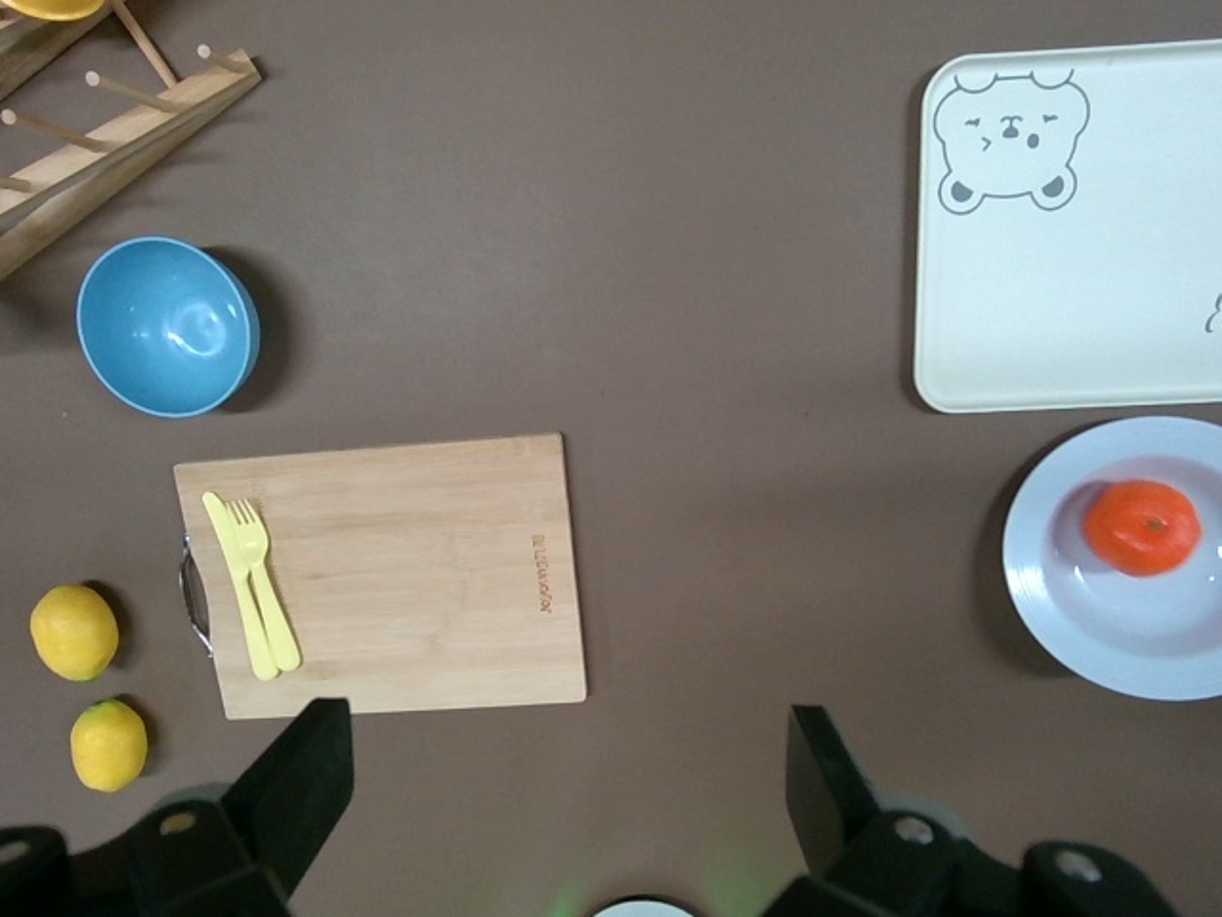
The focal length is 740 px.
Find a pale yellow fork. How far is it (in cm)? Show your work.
Location: (249, 526)
Edges: (240, 500), (293, 669)
Size in pixels = √((293 - 240)² + (669 - 500)²) = 177 px
Real size ≈ 15.6 cm
Depth = focal length · real size / size in pixels = 740 · 15.6 / 177 = 65.2 cm
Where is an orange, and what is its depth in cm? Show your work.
Location: (1142, 526)
Edges: (1111, 566), (1173, 488)
Size in pixels = √((1173 - 1111)² + (566 - 488)²) = 100 px
Real size ≈ 7.6 cm
Depth = focal length · real size / size in pixels = 740 · 7.6 / 100 = 56.2 cm
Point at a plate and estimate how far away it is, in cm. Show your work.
Location: (1138, 635)
Edges: (1112, 423), (1112, 688)
Size in pixels = 688 - 423 = 265 px
Real size ≈ 22.5 cm
Depth = focal length · real size / size in pixels = 740 · 22.5 / 265 = 62.8 cm
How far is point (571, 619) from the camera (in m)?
0.64
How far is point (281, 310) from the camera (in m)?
0.60
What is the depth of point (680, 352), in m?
0.60
